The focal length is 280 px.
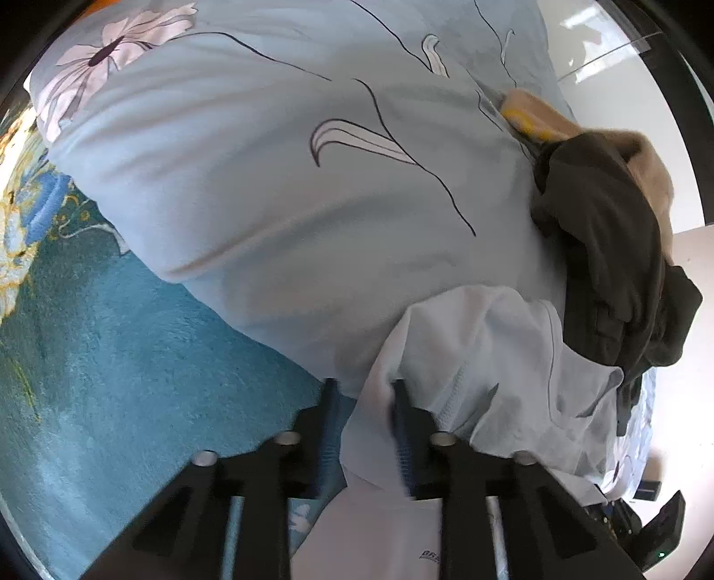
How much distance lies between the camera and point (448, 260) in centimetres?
14.7

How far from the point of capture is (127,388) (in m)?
0.113

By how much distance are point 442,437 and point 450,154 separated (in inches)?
6.91

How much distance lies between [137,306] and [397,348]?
0.145 metres

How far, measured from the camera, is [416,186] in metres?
0.143

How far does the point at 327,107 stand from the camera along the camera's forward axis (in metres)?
0.119

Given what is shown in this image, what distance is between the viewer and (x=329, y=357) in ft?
0.394

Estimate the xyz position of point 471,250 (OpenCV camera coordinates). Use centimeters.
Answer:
(7.1, -3.7, 15.9)

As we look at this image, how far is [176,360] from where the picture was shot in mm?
129

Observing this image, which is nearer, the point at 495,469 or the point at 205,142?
the point at 495,469

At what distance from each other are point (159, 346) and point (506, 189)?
0.272 meters

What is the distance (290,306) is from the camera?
109 millimetres

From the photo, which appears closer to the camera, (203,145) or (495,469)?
(495,469)

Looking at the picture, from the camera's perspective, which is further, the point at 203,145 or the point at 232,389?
the point at 232,389

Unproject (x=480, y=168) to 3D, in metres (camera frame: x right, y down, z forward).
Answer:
(0.094, -0.108, 0.176)

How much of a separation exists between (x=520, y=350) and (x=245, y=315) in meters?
0.143

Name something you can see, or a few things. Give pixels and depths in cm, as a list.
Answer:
- floral duvet (250, 179): 10.0 cm

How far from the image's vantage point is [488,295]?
13.2cm
